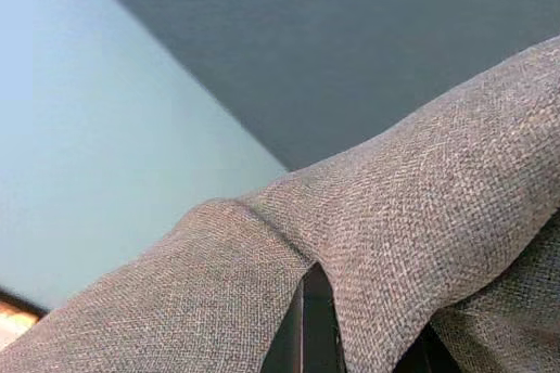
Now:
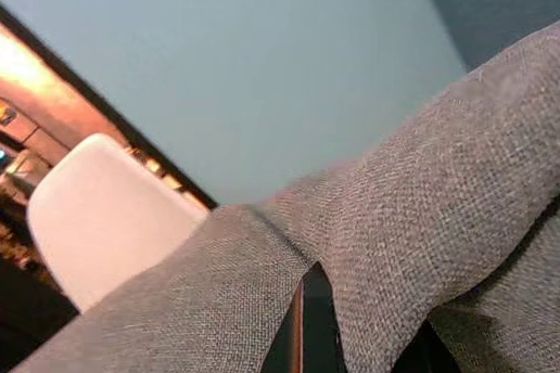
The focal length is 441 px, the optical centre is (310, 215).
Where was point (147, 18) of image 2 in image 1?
out of view
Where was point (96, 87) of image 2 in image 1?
out of view
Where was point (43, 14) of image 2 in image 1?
out of view
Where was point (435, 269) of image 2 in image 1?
moved
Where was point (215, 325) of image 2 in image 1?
moved
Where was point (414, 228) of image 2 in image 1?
moved
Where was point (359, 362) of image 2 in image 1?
moved
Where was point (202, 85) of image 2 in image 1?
out of view
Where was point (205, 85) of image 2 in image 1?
out of view
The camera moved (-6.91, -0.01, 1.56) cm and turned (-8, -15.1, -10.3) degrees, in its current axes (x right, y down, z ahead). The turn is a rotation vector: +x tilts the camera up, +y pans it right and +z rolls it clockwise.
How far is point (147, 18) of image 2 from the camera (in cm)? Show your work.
In image 1: out of view, so can't triangulate
Depth ≈ 49.7 cm
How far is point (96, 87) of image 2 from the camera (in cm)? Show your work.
In image 1: out of view, so can't triangulate
Depth ≈ 56.9 cm
